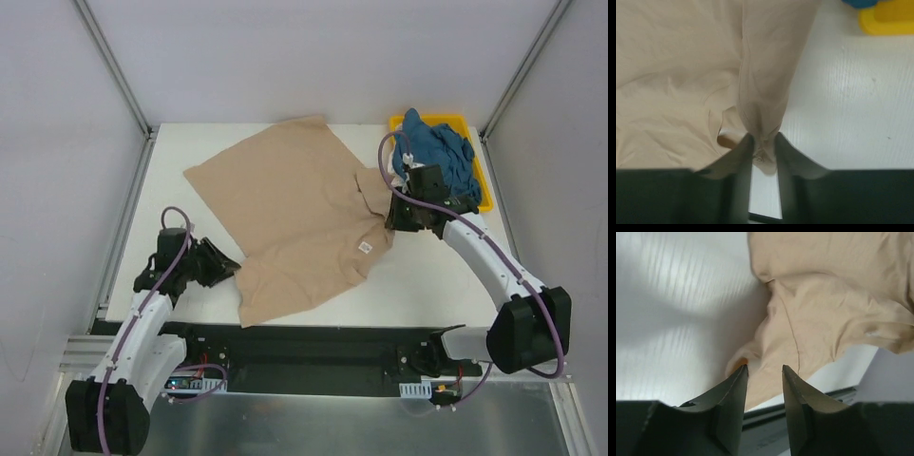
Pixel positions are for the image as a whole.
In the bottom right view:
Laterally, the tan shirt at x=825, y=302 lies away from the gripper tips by 8.8 centimetres right.
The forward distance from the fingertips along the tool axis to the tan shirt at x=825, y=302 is 13.6 centimetres.
